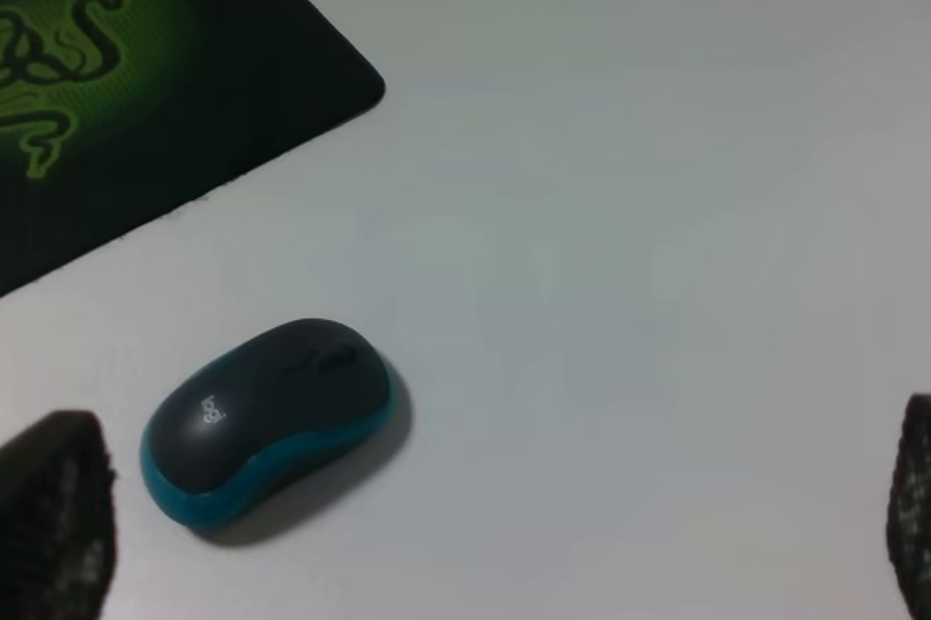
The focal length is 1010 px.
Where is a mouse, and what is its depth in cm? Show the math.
Position in the image: (265, 423)
Edge pixels: (148, 487), (376, 349)
Span in the image = sqrt((376 - 148)^2 + (487 - 349)^2) = 267 px
Physical span ≈ 9.7 cm
Distance from the camera = focal length * physical span / span in the image = 1010 * 9.7 / 267 = 36.7 cm
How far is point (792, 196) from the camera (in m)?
0.460
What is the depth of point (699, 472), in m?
0.383
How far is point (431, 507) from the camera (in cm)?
38.3
